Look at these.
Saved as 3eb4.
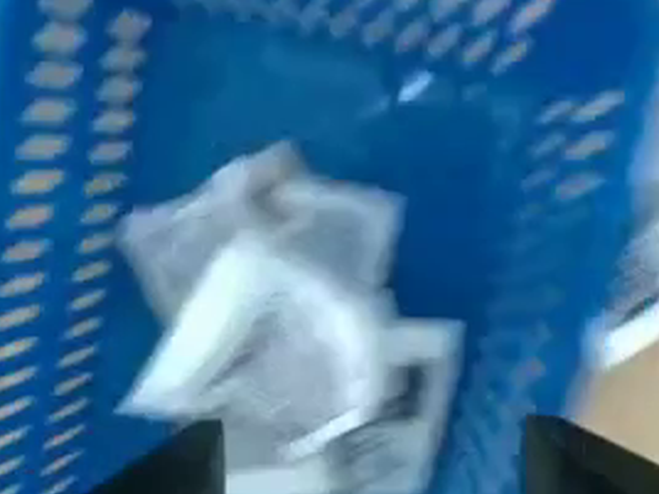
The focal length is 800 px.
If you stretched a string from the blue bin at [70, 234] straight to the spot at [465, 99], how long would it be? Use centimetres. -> Approximately 9.2 centimetres.
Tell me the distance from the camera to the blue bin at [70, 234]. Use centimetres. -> The depth is 17.0 centimetres.
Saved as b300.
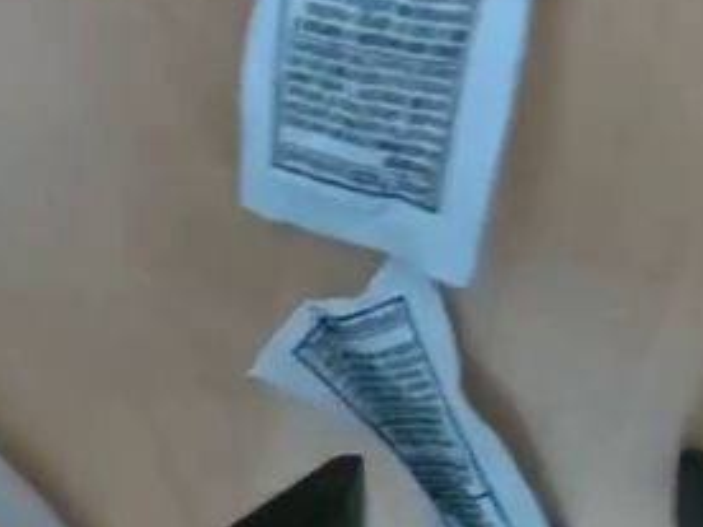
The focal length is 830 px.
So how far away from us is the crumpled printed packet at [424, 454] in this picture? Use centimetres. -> That's 11.1 centimetres.
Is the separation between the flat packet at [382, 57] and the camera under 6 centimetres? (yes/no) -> No.
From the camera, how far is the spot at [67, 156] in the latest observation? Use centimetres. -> 10.9 centimetres, roughly.
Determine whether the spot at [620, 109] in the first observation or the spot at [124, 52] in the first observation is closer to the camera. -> The spot at [620, 109] in the first observation, I think.
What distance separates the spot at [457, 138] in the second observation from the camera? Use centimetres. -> Roughly 9.3 centimetres.
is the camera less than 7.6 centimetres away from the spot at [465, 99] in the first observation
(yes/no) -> No.
